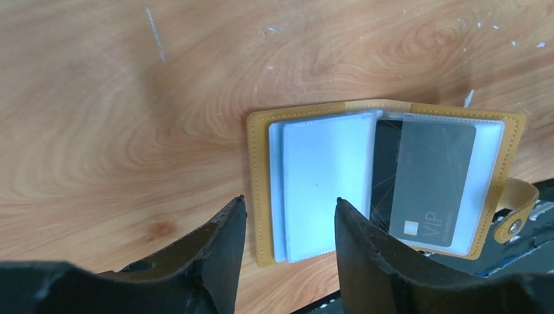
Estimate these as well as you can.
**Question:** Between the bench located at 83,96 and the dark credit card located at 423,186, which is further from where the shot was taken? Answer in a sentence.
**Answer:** In terms of distance to the camera, between the dark credit card located at 423,186 and the bench located at 83,96 the larger belongs to the dark credit card.

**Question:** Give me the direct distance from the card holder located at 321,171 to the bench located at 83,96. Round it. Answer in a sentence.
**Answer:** The straight-line distance between the card holder located at 321,171 and the bench located at 83,96 is 12 cm.

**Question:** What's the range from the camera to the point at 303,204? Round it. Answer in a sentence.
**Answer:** The camera sees the point at 303,204 at a depth of 19 cm.

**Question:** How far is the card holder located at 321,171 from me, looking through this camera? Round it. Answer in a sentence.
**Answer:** The z-distance from the camera to the card holder located at 321,171 is 19 cm.

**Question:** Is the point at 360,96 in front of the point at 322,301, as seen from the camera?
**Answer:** Yes

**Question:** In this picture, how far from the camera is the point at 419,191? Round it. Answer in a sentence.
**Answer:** In this image, the depth of the point at 419,191 is roughly 20 cm.

